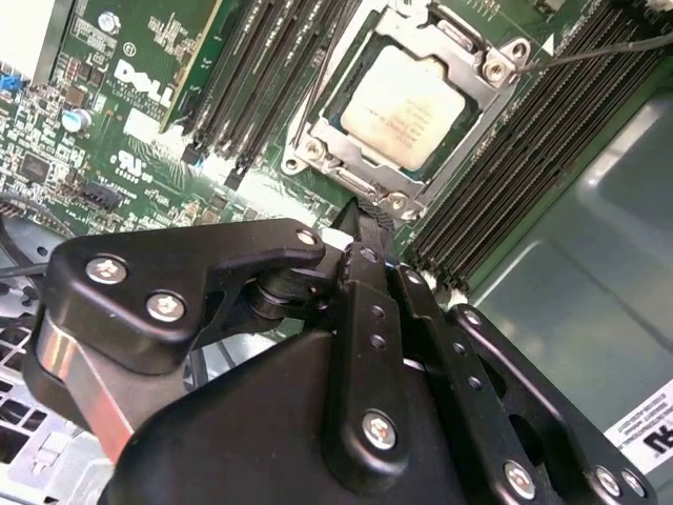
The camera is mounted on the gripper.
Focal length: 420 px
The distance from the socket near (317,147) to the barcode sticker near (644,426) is 156 millimeters.
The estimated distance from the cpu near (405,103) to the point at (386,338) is 123 millimeters.
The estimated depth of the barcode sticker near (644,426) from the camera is 125 millimeters.
